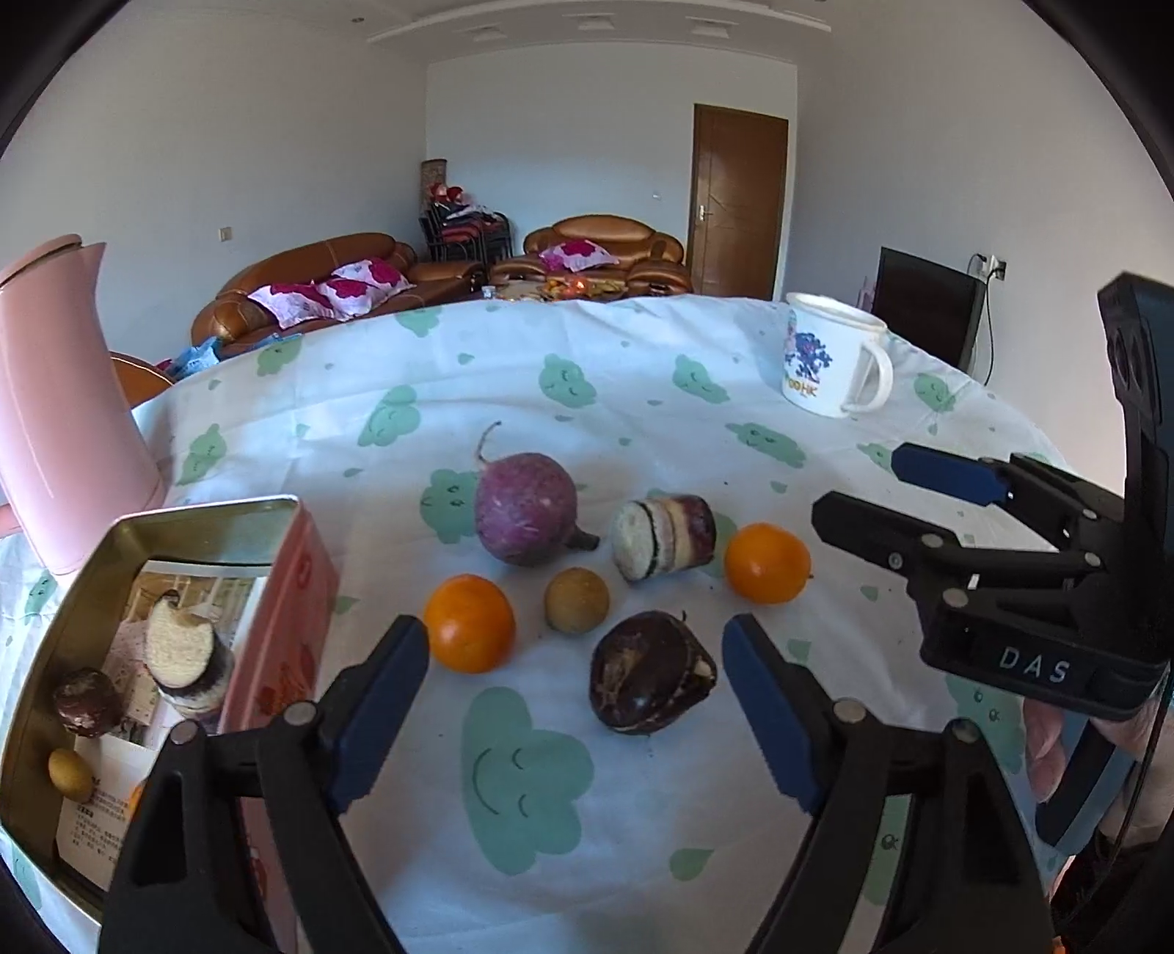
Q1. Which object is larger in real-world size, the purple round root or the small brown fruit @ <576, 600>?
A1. the purple round root

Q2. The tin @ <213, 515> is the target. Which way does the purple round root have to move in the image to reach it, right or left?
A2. left

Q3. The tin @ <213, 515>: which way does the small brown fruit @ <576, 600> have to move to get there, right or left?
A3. left

